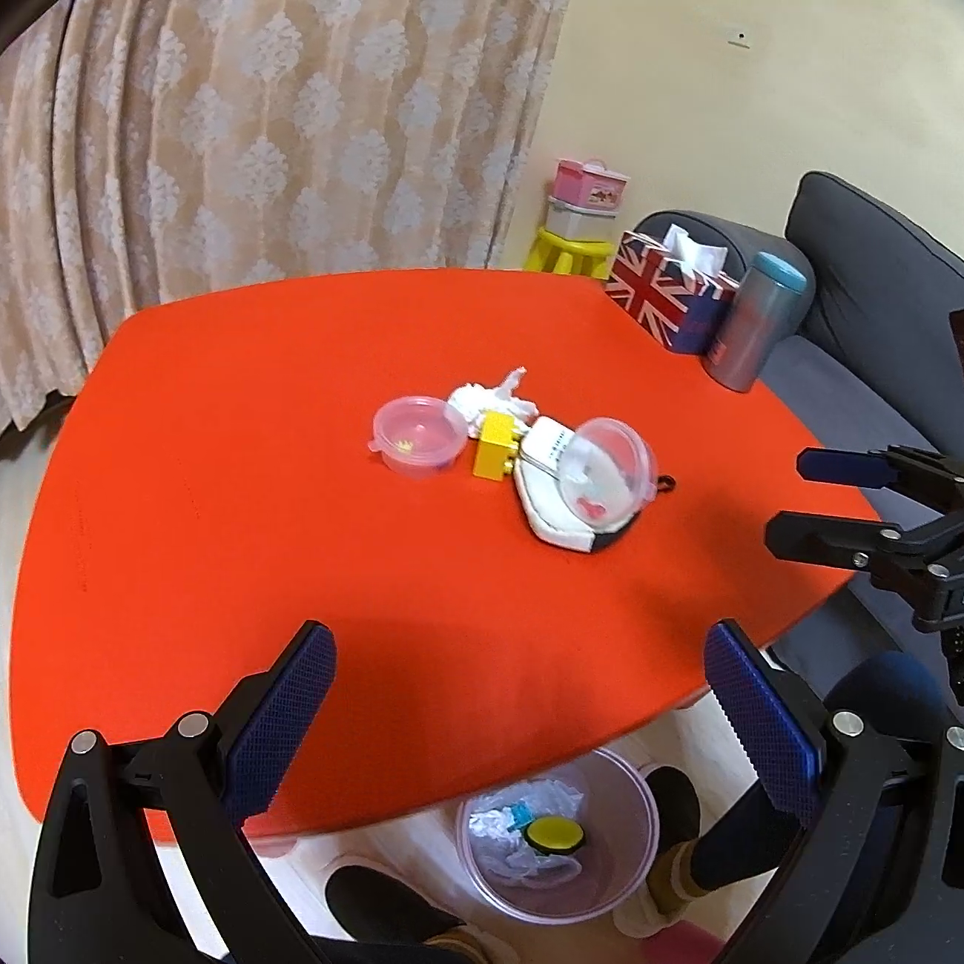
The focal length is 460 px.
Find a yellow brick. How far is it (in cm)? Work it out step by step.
Pixel: (495, 454)
Edges: (488, 479), (504, 413)
Size in pixels = sqrt((504 - 488)^2 + (479 - 413)^2) = 68 px
Actual size: about 4.3 cm
Distance = focal length * actual size / size in pixels = 460 * 4.3 / 68 = 29.1 cm
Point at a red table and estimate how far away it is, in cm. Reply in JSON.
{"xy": [219, 520], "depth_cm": 22.4}
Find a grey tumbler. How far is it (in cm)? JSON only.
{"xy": [757, 327], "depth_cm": 41.2}
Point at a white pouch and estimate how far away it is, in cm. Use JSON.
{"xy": [560, 520], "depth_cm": 26.2}
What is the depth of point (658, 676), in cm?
22.4
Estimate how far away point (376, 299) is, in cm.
43.1
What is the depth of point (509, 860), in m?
0.44
